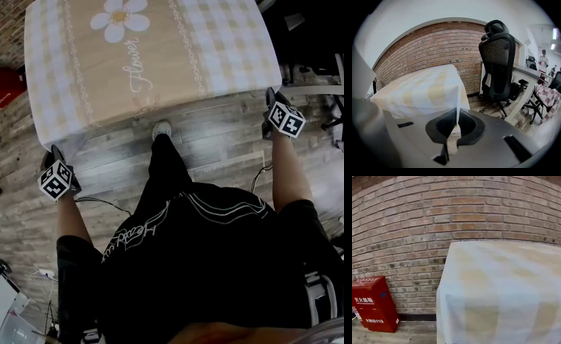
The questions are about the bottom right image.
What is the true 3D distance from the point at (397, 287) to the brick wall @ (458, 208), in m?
~0.828 m.
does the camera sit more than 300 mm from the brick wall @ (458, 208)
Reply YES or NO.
YES.
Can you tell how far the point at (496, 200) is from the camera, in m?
~0.754 m.
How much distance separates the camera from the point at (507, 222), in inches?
~31.0 in.
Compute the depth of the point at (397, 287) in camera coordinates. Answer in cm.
~88.6 cm.
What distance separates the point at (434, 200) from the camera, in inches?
~29.4 in.
